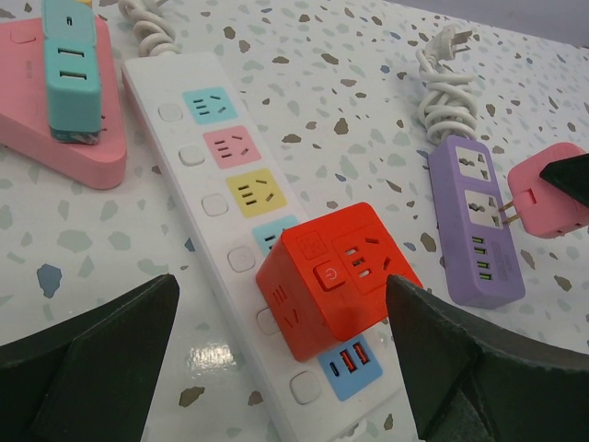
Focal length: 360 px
For the teal adapter at 72,77, the stationary target, which direction must the purple power strip at 483,275 be moved horizontally in the image?
A) right B) left
B
Based on the image, is the purple power strip at 483,275 less than 10 cm across?
A) Yes B) No
A
The long white power strip at 225,180 doesn't move. Which way, right or left, does the purple power strip at 483,275 need to travel in the image to reach it?
A) left B) right
A
Look at the purple power strip at 483,275. Is the red cube adapter at 322,276 closer to the camera than that, or farther?
A) farther B) closer
B
Take the teal adapter at 72,77 as the reference point: in the frame, is the long white power strip at 225,180 up or down from it?
A) up B) down
B
In the frame, is the red cube adapter at 322,276 to the right or to the left of the teal adapter at 72,77?
A) left B) right
B
